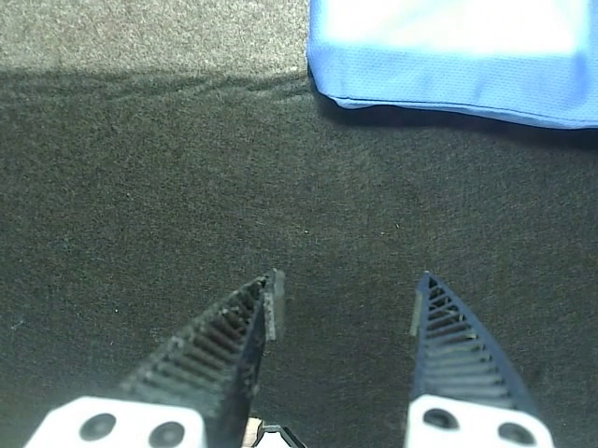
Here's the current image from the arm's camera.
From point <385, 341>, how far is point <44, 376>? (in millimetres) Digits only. 214
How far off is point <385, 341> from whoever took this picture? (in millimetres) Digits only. 254
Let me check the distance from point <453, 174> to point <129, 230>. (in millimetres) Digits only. 178
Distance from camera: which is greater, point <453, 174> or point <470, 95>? point <453, 174>
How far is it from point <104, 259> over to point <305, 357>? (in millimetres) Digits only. 131
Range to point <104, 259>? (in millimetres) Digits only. 242
